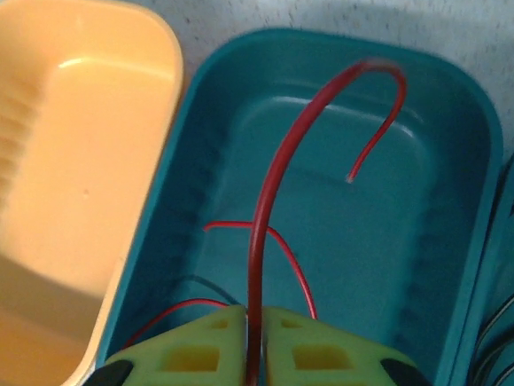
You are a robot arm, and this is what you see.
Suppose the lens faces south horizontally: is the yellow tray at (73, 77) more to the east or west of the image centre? East
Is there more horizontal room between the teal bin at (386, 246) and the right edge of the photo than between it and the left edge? No
